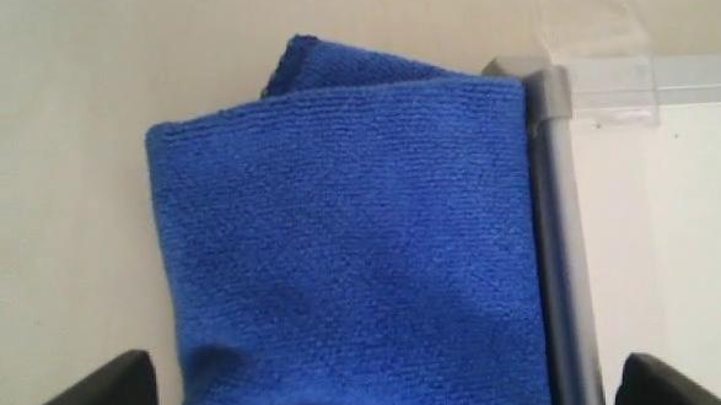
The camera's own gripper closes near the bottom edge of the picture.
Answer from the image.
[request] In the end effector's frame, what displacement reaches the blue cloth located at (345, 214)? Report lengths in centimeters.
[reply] Should be 0.8 cm left, 3.5 cm up and 0.8 cm forward.
